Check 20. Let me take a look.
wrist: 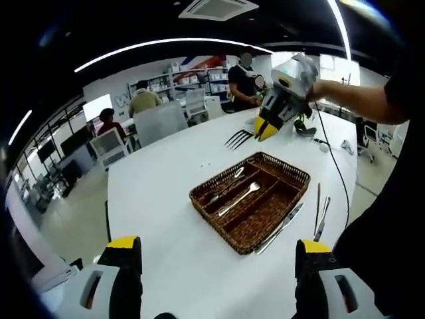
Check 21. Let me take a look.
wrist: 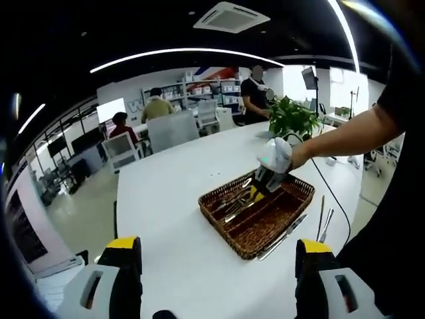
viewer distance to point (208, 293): 23.4 cm
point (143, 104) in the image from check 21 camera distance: 414.0 cm
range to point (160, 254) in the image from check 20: 31.2 cm
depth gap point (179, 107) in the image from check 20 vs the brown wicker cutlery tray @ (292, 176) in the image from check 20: 63.1 cm
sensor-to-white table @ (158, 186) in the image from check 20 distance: 55.0 cm
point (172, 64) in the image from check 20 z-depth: 364.7 cm
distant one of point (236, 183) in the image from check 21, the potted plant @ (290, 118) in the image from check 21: The potted plant @ (290, 118) in the image from check 21
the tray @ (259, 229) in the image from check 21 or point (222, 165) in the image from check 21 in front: The tray @ (259, 229) in the image from check 21
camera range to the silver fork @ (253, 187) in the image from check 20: 46.5 cm
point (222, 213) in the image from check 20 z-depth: 40.6 cm
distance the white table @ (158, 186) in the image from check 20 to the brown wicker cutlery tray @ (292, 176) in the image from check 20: 53.7 cm
